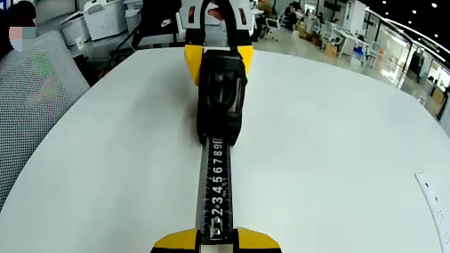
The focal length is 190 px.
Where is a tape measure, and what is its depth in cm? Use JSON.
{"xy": [216, 224], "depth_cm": 11.9}
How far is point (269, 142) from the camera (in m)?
0.208
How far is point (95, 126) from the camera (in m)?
0.218
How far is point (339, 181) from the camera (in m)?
0.168
